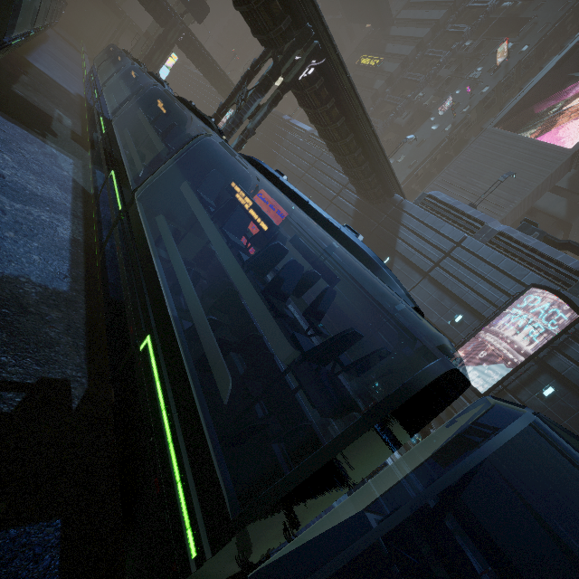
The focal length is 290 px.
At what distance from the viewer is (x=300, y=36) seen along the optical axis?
1441 cm

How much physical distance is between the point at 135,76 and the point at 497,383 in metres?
25.2

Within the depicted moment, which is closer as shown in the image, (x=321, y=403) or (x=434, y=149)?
(x=321, y=403)

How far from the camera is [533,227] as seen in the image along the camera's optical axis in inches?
784

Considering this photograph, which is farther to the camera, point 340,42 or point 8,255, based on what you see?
point 340,42

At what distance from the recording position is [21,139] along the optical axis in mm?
13086

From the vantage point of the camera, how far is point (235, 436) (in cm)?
398

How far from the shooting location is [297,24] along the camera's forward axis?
13.7 metres

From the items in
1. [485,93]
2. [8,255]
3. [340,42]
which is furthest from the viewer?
[340,42]

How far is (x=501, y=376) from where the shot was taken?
1605 centimetres

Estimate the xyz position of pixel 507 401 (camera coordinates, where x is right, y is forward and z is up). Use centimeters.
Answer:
(1158, 1541, -595)

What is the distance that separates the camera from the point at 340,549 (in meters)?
3.69

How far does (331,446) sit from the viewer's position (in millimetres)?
2766

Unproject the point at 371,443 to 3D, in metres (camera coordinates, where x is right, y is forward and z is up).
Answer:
(0.90, 3.19, -1.70)

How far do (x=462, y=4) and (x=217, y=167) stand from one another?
56.4 metres

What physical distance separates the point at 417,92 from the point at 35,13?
1666 inches

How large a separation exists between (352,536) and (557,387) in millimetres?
16608

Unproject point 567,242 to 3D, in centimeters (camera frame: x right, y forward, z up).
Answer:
(1812, 1886, 304)

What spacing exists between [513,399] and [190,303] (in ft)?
58.6

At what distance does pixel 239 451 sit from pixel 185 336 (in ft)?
7.20

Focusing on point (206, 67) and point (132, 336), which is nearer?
point (132, 336)

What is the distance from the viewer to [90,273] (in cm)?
953

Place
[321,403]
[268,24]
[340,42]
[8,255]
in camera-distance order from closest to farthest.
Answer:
[321,403] < [8,255] < [268,24] < [340,42]
